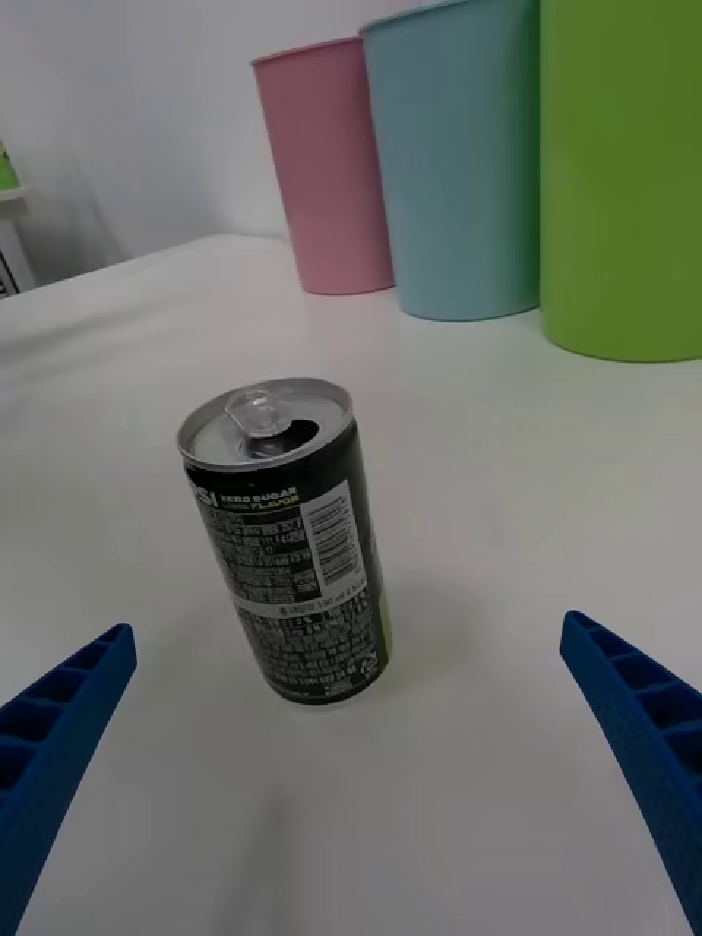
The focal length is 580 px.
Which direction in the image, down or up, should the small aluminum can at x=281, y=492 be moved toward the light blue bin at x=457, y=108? up
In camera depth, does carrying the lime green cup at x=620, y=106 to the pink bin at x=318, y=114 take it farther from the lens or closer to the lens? farther
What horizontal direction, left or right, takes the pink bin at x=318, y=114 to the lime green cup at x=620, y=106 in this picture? right
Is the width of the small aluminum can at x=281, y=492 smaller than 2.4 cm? no
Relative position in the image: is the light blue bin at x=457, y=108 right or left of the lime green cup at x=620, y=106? left
